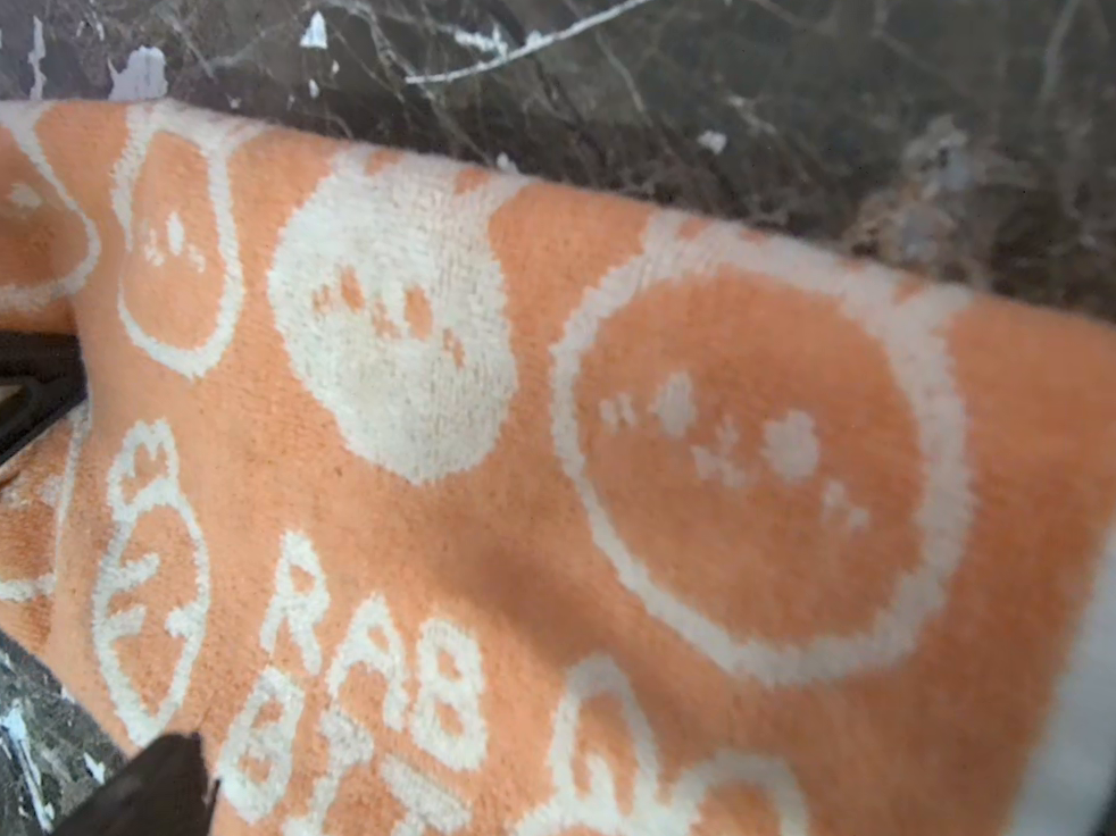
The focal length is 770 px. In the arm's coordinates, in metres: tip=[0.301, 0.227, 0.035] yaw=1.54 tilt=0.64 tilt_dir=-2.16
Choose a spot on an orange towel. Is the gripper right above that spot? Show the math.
Orange towel: pixel (638, 557)
Spot straight below the gripper: (617, 713)
Gap right in the picture ≈ 0.003 m
Gap up in the picture ≈ 0.021 m
Picture right, in the arm's axes = (cos(yaw), sin(yaw)) = (cos(1.54), sin(1.54)) = (0.031, 1.000)
Picture up, in the arm's axes = (-sin(yaw), cos(yaw)) = (-1.000, 0.031)
Move = gap right × picture right + gap up × picture up = 0.003 × (0.031, 1.000) + 0.021 × (-1.000, 0.031) = (-0.021, 0.004) m
New position = tip + move = (0.301, 0.227) + (-0.021, 0.004) = (0.280, 0.231) m
Length of the move = √((-0.021)² + 0.004²) = 0.021 m
Lined up (within 0.02 m)? 0.021 ≥ 0.02, so no
